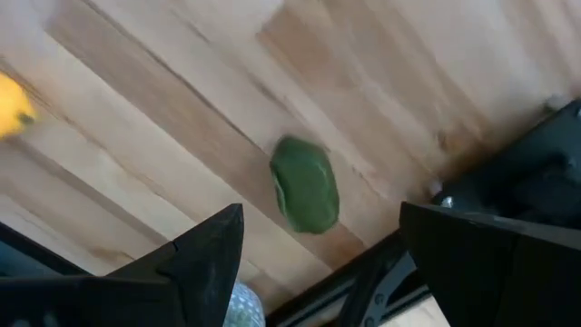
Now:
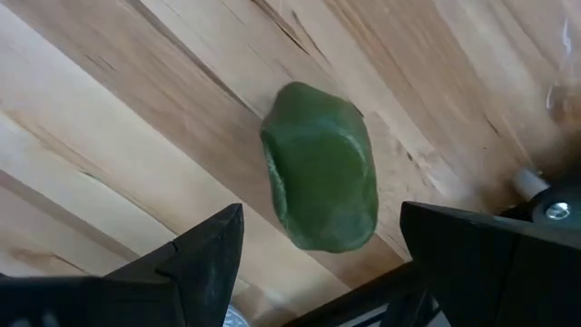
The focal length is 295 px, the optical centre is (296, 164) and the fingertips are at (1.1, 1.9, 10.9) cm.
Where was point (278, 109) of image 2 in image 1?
[279, 150]
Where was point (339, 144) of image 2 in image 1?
[314, 170]
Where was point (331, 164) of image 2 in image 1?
[309, 179]
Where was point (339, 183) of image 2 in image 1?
[314, 188]
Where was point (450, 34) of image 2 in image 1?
[375, 107]
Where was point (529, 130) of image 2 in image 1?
[429, 157]
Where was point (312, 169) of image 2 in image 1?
[299, 181]
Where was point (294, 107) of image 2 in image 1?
[289, 150]
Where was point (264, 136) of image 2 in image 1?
[271, 165]
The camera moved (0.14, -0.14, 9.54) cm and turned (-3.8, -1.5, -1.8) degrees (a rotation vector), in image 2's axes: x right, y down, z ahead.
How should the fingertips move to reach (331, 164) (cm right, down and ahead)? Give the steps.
In image 1: (309, 179)
Lens distortion: small
Corrected for the turn = (309, 179) rotated by (3.8, 1.5, 1.8) degrees = (317, 160)
Shift in x = 317 - 331 = -14 px
Pixels from centre = 317 - 296 = 21 px
Depth = (focal length · move right - pixels from centre · move ahead) / shift = (295 · 0.14 - 21 · 9.54) / (-14) = (41.3 - 200.34) / (-14) = -159.04 / (-14) = 11.4 cm
Right of the camera = (x - centre x) · depth / focal length = (331 - 296) · 11.4 / 295 = 1.4 cm
Down from the camera = (y - centre y) · depth / focal length = (164 - 164) · 11.4 / 295 = 0.0 cm
From the fingertips = (right, down, depth) - fingertips = (1.4, 0.0, 11.4) - (1.1, 1.9, 10.9) = (0.3, -1.9, 0.5) cm
If I closed now, would that point be between the fingertips? maybe
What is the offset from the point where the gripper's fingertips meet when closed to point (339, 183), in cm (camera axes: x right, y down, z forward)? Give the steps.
In image 1: (314, 188)
Lens distortion: small
Corrected for the turn = (314, 188) rotated by (3.8, 1.5, 1.8) degrees = (321, 169)
Shift in x = 321 - 339 = -18 px
Pixels from centre = 321 - 296 = 25 px
Depth = (focal length · move right - pixels from centre · move ahead) / shift = (295 · 0.14 - 25 · 9.54) / (-18) = (41.3 - 238.5) / (-18) = -197.2 / (-18) = 11.0 cm
Right of the camera = (x - centre x) · depth / focal length = (339 - 296) · 11.0 / 295 = 1.6 cm
Down from the camera = (y - centre y) · depth / focal length = (183 - 164) · 11.0 / 295 = 0.7 cm
From the fingertips = (right, down, depth) - fingertips = (1.6, 0.7, 11.0) - (1.1, 1.9, 10.9) = (0.5, -1.2, 0.1) cm
If I closed now, would that point be between the fingertips? maybe
